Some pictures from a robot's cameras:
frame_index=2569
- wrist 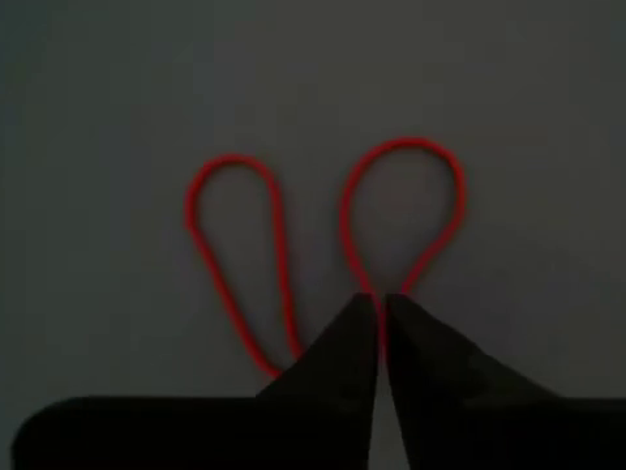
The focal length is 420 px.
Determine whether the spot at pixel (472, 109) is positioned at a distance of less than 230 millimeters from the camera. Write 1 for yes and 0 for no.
1
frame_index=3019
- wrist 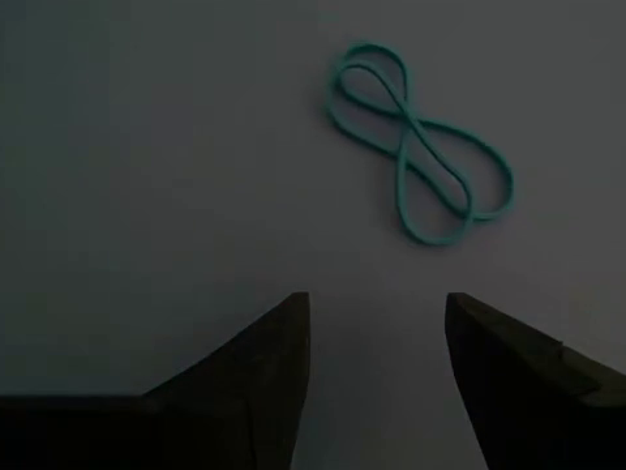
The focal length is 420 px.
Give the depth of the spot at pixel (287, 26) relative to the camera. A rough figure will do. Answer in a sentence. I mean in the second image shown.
In camera coordinates, the spot at pixel (287, 26) has a depth of 140 millimeters.
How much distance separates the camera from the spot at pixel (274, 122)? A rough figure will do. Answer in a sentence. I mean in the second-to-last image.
The distance from the camera to the spot at pixel (274, 122) is 121 millimeters.
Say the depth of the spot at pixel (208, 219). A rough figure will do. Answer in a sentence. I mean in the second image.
Relative to the camera, the spot at pixel (208, 219) sits at a depth of 122 millimeters.
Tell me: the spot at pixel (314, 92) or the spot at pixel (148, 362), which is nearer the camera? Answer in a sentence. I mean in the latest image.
The spot at pixel (314, 92) and the spot at pixel (148, 362) differ in depth, and the closer of them is the spot at pixel (148, 362).
